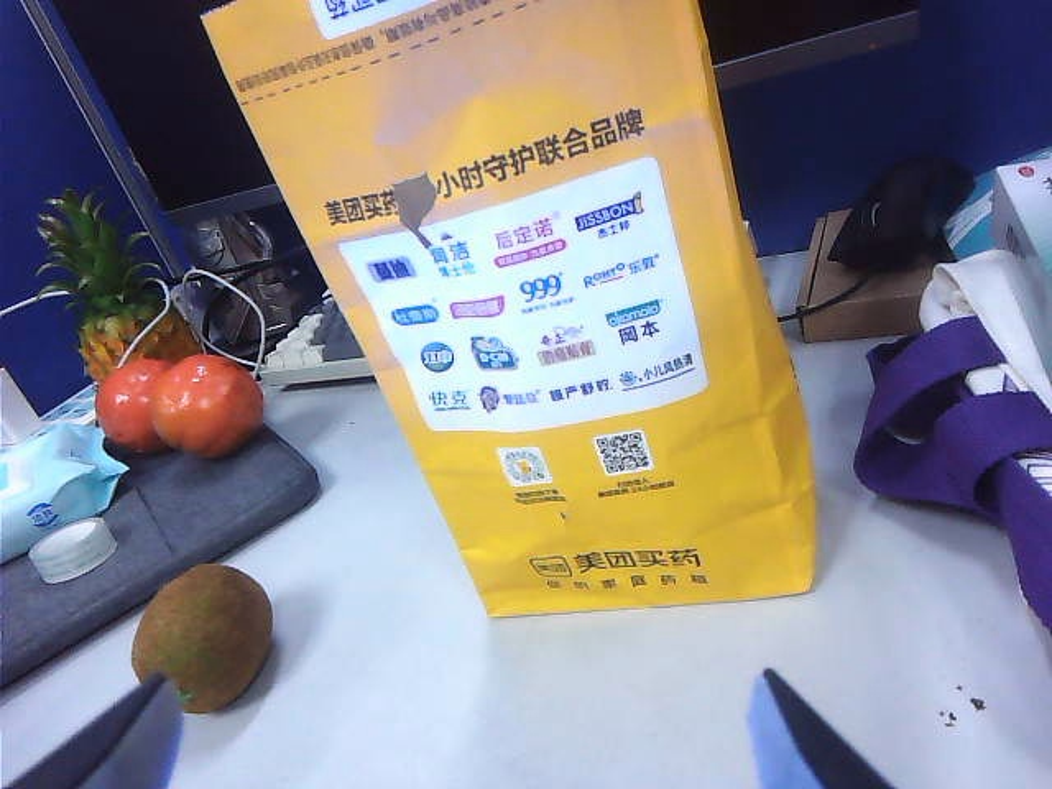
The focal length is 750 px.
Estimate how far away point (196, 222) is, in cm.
68.4
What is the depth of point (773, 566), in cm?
31.8
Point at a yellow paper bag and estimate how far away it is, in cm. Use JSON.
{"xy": [502, 171], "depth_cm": 23.6}
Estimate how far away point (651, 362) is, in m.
0.265
